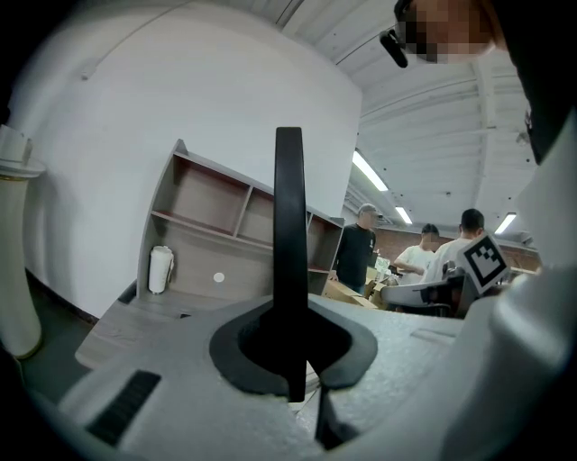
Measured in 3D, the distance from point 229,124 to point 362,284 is 5.7 feet.
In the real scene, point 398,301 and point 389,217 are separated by 17.9 feet, point to point.
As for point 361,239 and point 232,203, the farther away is point 361,239.
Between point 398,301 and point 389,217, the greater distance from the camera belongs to point 389,217.
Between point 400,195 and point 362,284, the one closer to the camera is point 362,284.
